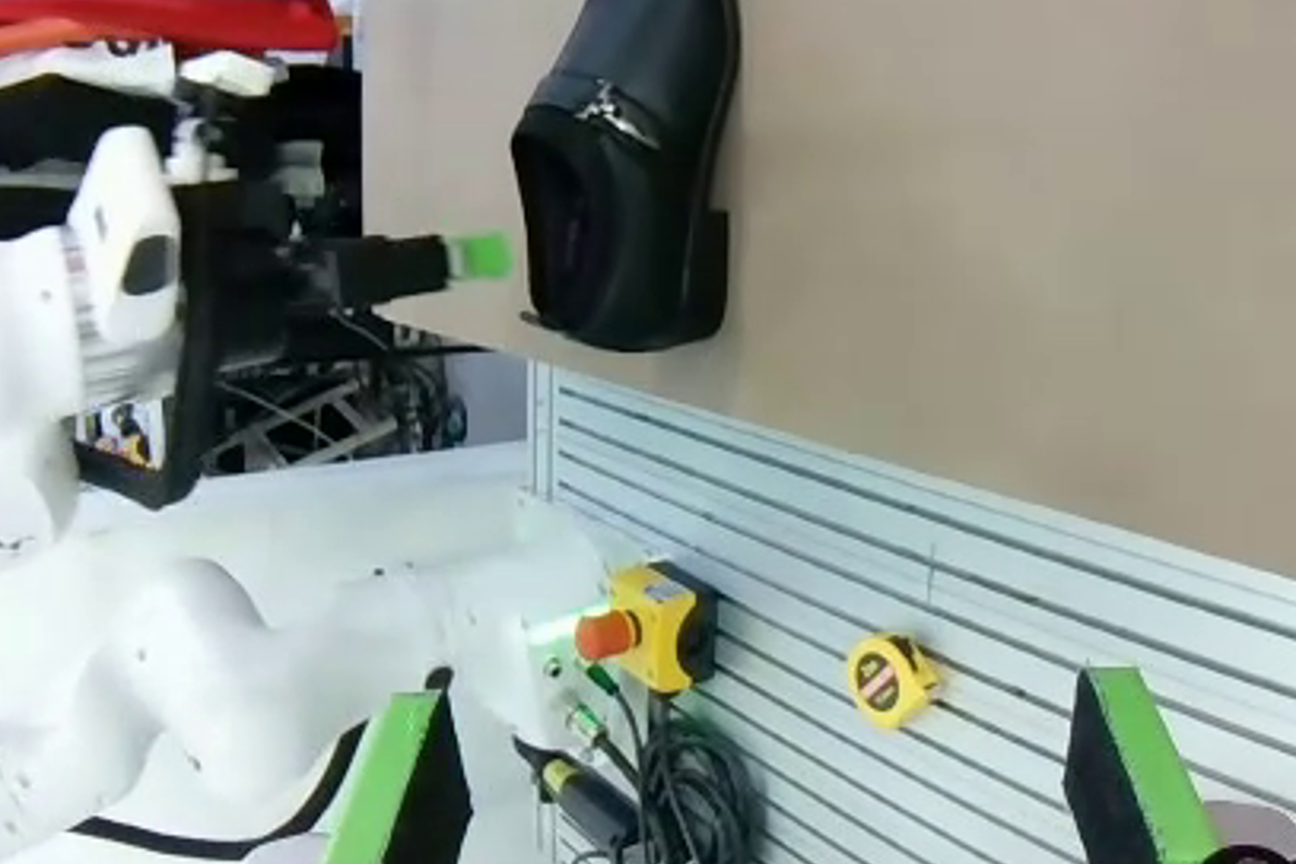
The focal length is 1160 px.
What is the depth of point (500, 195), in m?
0.81
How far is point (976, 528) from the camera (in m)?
0.68
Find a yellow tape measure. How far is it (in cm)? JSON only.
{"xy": [891, 678], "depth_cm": 71.5}
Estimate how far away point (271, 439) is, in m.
3.51
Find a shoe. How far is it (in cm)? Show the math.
Location: (614, 144)
Edge pixels: (530, 99), (724, 108)
Size in the image = √((724 - 530)² + (108 - 99)²) = 194 px
Physical size ≈ 10.1 cm
Distance from the camera = focal length · physical size / size in the image = 1160 · 10.1 / 194 = 60.4 cm
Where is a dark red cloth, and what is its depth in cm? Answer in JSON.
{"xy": [185, 17], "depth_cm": 164.4}
